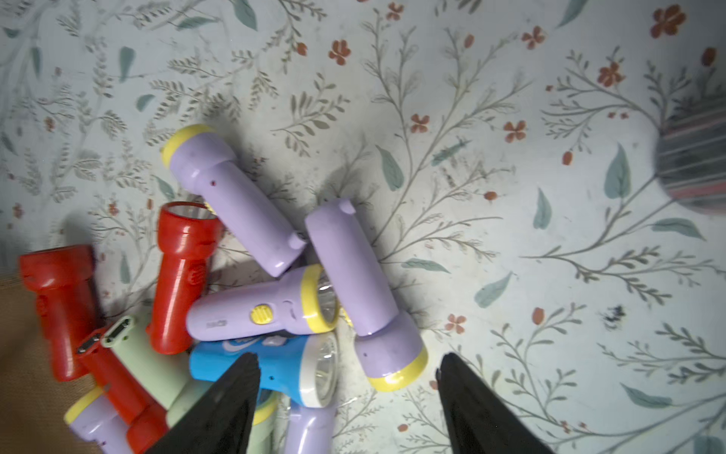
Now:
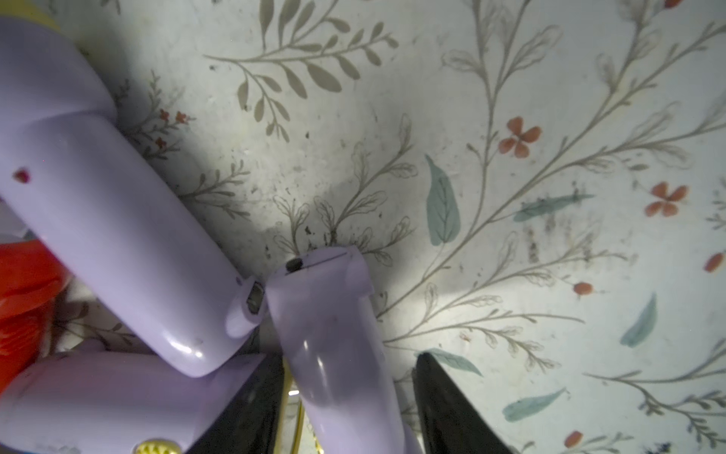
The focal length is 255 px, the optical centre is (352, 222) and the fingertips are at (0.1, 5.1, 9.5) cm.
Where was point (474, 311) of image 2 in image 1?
[429, 226]
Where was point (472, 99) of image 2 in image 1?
[390, 112]
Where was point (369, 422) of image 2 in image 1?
[365, 278]
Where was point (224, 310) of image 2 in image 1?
[287, 237]
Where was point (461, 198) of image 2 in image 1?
[399, 161]
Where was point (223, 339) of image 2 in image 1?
[288, 249]
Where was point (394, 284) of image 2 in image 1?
[377, 220]
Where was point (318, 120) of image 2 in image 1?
[321, 143]
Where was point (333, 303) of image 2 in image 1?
[334, 214]
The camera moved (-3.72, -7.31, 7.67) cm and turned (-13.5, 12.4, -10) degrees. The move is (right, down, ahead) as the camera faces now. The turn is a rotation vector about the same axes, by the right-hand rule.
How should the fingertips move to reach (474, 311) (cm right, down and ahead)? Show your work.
Same point in image 1: (429, 226)
Lens distortion: small
With the camera's turn undone = (429, 226) rotated by (13.5, -12.4, 10) degrees = (376, 175)
Parallax in y = 175 - 311 = -136 px
Pixels from centre = 175 - 222 = -47 px
Depth = (focal length · move down - pixels from centre · move ahead) / parallax = (255 · (-7.31) - (-47) · 7.67) / (-136) = (-1864.05 - (-360.49)) / (-136) = -1503.56 / (-136) = 11.1 cm
Right of the camera ≈ 5.3 cm
Down from the camera ≈ 3.6 cm
From the fingertips = (right, down, depth) - fingertips = (5.3, 3.6, 11.1) - (0.1, 5.1, 9.5) = (5.2, -1.5, 1.6) cm
Would the fingertips close on that exact spot? no
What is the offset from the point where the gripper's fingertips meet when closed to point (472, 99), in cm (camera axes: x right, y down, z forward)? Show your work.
Same point in image 1: (390, 112)
Lens distortion: small
With the camera's turn undone = (390, 112) rotated by (13.5, -12.4, 10) degrees = (362, 39)
Parallax in x = 362 - 472 = -110 px
Pixels from centre = 362 - 352 = 10 px
Depth = (focal length · move right - pixels from centre · move ahead) / parallax = (255 · (-3.72) - 10 · 7.67) / (-110) = (-948.6 - 76.7) / (-110) = -1025.3 / (-110) = 9.3 cm
Right of the camera ≈ 4.4 cm
Down from the camera ≈ -4.2 cm
From the fingertips = (right, down, depth) - fingertips = (4.4, -4.2, 9.3) - (0.1, 5.1, 9.5) = (4.3, -9.3, -0.2) cm
Would the fingertips close on that exact spot? no
